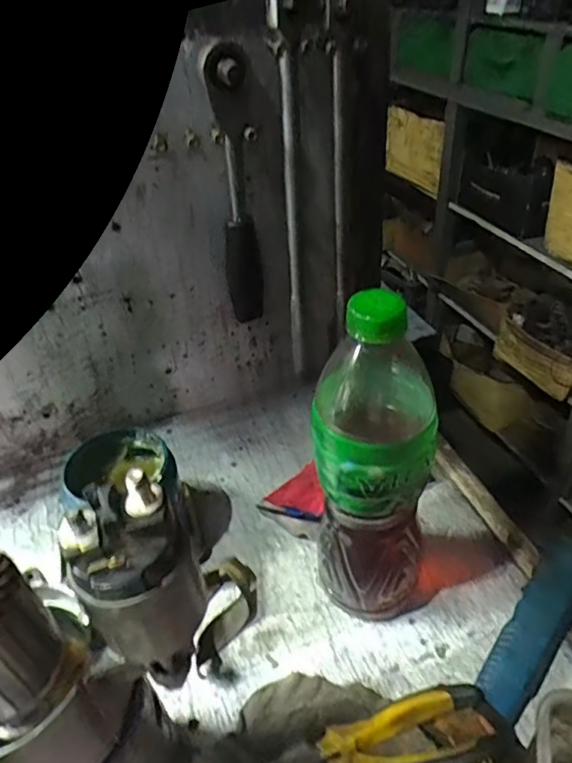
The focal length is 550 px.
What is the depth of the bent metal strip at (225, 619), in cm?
44.1
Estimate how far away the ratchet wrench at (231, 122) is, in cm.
49.3
